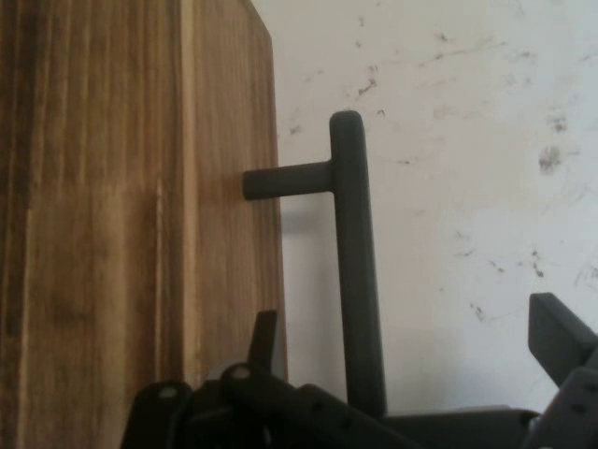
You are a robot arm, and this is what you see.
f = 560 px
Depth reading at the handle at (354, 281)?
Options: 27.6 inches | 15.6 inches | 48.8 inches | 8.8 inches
8.8 inches
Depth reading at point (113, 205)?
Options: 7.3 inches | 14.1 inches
7.3 inches
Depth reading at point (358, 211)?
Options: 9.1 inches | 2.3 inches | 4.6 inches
9.1 inches
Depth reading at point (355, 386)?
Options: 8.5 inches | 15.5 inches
8.5 inches
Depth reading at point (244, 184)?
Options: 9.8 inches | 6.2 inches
9.8 inches
